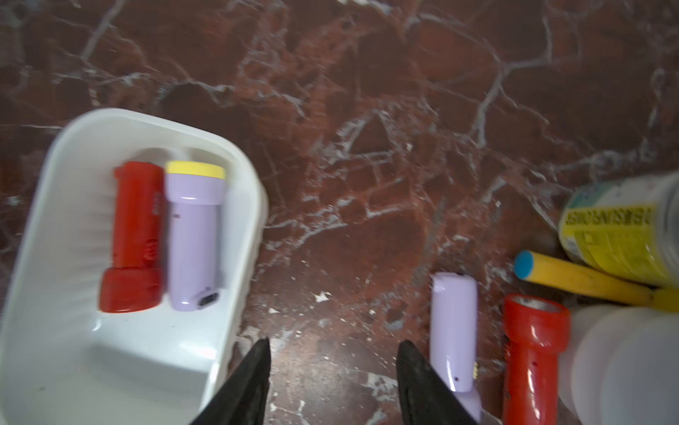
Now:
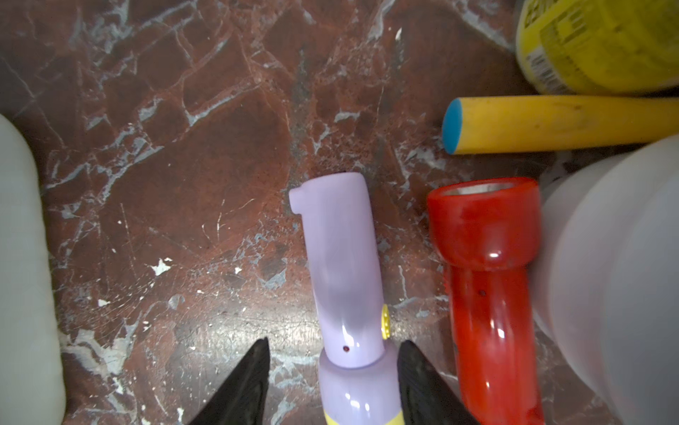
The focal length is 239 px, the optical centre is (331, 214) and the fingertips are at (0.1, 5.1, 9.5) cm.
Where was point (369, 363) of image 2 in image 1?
[464, 391]
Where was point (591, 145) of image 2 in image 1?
[595, 297]
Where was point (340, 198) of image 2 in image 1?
[463, 291]
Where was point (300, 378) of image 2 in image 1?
[394, 396]
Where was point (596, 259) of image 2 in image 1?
[600, 360]
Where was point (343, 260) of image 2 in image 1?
[459, 327]
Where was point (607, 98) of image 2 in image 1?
[604, 275]
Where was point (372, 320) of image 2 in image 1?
[468, 367]
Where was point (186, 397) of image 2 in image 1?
[310, 393]
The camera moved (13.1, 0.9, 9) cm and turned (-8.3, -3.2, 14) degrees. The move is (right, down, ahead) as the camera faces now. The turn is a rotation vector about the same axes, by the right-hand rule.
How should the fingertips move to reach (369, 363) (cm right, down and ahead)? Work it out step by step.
In image 1: (464, 391)
Lens distortion: small
Without the rotation = (464, 391) rotated by (8.3, 3.2, -14) degrees = (504, 312)
Shift in x = 504 - 369 = 135 px
Pixels from centre = 504 - 331 = 173 px
Depth = (focal length * move right - pixels from centre * move ahead) / shift = (239 * 13.1 - 173 * 9) / 135 = (3130.9 - 1557) / 135 = 1573.9 / 135 = 11.7 cm
Right of the camera ≈ 1.8 cm
Down from the camera ≈ 6.9 cm
Offset = (right, down, depth) - fingertips = (1.8, 6.9, 11.7) - (0.1, 5.1, 9.5) = (1.7, 1.8, 2.2) cm
Between the fingers? no
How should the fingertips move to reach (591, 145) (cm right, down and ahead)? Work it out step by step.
In image 1: (595, 297)
Lens distortion: small, but non-square pixels can throw off triangulation
Depth ≈ 11.4 cm
Right of the camera ≈ 12.5 cm
Down from the camera ≈ -3.0 cm
Offset = (right, down, depth) - fingertips = (12.5, -3.0, 11.4) - (0.1, 5.1, 9.5) = (12.4, -8.1, 1.9) cm
Between the fingers? no
